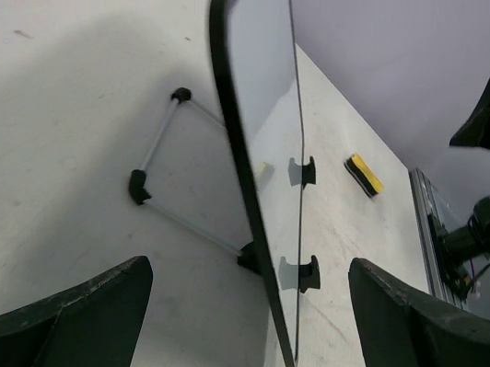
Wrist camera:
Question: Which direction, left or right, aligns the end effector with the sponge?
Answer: right

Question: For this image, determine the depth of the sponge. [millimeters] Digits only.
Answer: 558

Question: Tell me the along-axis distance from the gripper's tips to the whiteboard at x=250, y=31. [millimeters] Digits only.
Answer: 62

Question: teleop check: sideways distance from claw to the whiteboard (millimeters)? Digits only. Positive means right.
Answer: 1

